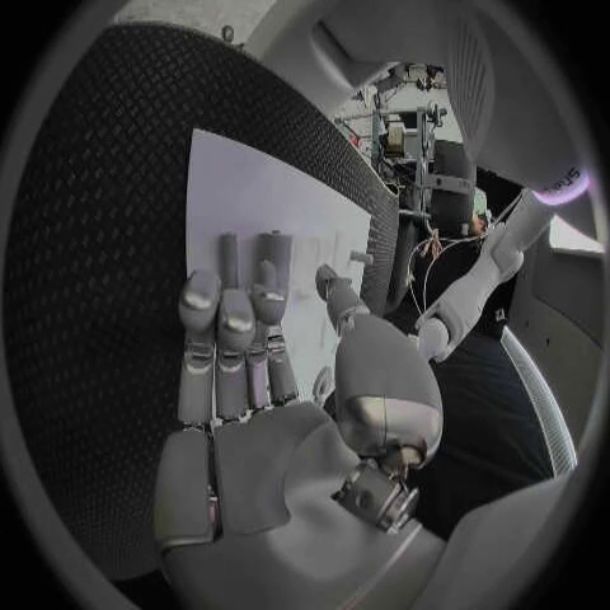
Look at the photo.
<question>Which of the spot at pixel column 323, row 118 or the spot at pixel column 240, row 146 is the shorter distance from the camera?</question>
<answer>The spot at pixel column 240, row 146.</answer>
<question>Estimate how far the spot at pixel column 228, row 134 lies from the spot at pixel column 375, row 151 in the physical scene. [centimeters] Don't use digits.</question>
<answer>One hundred twenty-four centimetres.</answer>
<question>Of the spot at pixel column 228, row 134 and the spot at pixel column 310, row 355, which lies nearer to the camera?</question>
<answer>The spot at pixel column 228, row 134.</answer>
<question>Would you say the spot at pixel column 243, row 200 or the spot at pixel column 375, row 151 is farther from the camera?</question>
<answer>The spot at pixel column 375, row 151.</answer>
<question>From the camera, how far is the spot at pixel column 317, row 179? [centimeters] Don't use digits.</question>
<answer>Twenty-one centimetres.</answer>
<question>How far is it from the spot at pixel column 243, row 200 over to the spot at pixel column 323, row 118? [centimeters] Don't use digits.</question>
<answer>Seventeen centimetres.</answer>
<question>Estimate the true distance between the spot at pixel column 240, row 146 and the spot at pixel column 310, row 355. [centimeters] Don't use digits.</question>
<answer>Twenty-six centimetres.</answer>
